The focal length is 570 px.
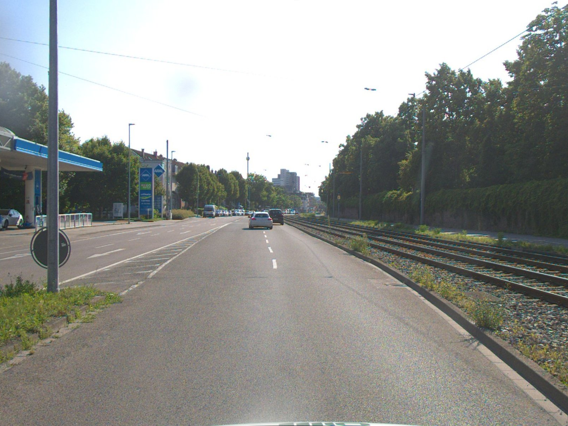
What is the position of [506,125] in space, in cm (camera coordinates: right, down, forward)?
(1939, -728, 4970)

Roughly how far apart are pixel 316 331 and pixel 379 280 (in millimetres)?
5851

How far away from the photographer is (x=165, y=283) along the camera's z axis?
1190cm

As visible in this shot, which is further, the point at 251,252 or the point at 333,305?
the point at 251,252

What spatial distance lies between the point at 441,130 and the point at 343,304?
49.3 m

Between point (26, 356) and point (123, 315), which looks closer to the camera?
point (26, 356)

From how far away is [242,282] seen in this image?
40.3 feet

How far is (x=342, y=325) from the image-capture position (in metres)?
7.77

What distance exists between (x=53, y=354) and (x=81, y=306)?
2.35 m

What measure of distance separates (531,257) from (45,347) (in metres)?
17.0

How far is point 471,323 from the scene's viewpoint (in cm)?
771

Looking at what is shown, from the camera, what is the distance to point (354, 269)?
49.3 feet

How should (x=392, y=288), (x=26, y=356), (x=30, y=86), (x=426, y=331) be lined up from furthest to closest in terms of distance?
(x=30, y=86)
(x=392, y=288)
(x=426, y=331)
(x=26, y=356)

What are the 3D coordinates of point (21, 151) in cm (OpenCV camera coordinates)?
(-1585, -353, 3490)

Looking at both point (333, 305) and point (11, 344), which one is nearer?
point (11, 344)

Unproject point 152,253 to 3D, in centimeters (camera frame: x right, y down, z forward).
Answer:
(-460, 134, 2014)

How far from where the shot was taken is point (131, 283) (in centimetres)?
1213

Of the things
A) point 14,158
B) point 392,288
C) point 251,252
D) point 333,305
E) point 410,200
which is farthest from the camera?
point 410,200

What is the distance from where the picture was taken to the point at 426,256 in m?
20.2

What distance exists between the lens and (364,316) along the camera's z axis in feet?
27.7

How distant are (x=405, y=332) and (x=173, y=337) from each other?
2.94 meters

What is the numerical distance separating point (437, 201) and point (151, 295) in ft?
138

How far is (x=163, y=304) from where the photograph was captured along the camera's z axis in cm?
935
